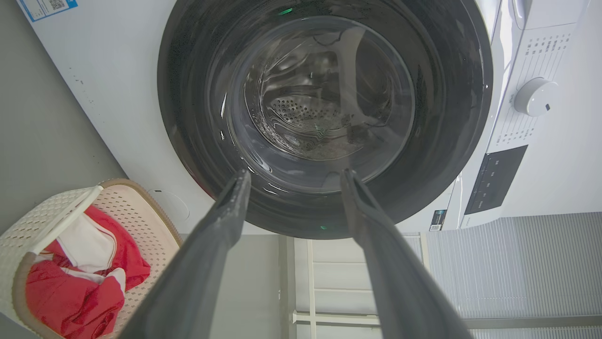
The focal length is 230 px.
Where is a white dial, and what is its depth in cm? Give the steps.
Pixel: (534, 97)
Edge pixels: (529, 115), (543, 78)
Apparent span = sqrt((543 - 529)**2 + (115 - 78)**2) = 40 px
Real span ~ 5.9 cm
Depth = focal length * real span / apparent span = 230 * 5.9 / 40 = 33.9 cm
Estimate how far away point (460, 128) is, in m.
0.327
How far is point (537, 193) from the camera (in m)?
0.494
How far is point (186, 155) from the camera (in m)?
0.423
